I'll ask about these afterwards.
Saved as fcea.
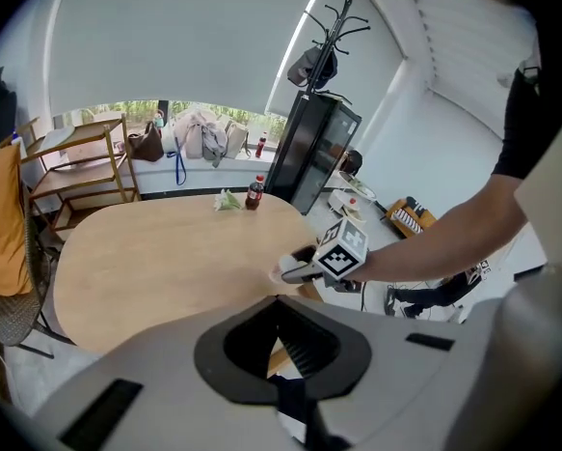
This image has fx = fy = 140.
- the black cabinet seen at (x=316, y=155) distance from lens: 39.2 in
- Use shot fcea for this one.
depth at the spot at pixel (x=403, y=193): 94.6 in
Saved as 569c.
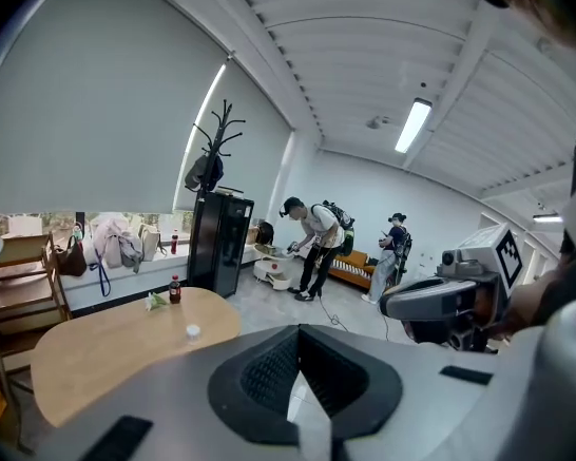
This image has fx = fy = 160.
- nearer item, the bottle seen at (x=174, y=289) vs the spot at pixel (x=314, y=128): the bottle seen at (x=174, y=289)
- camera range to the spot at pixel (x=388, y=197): 117.7 in
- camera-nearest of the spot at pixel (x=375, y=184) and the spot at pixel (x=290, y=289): the spot at pixel (x=290, y=289)
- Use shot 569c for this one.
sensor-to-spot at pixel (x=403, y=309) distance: 5.1 in
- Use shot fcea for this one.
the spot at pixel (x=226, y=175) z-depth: 46.2 in
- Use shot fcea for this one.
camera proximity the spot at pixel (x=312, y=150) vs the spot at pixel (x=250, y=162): the spot at pixel (x=312, y=150)
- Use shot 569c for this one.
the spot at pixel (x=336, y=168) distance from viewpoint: 135.4 in
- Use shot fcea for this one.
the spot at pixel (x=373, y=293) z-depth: 48.2 in
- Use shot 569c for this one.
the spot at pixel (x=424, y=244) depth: 103.7 in
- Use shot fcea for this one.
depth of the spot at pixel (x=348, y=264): 9.2 in
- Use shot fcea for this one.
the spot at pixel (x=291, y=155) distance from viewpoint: 38.6 in
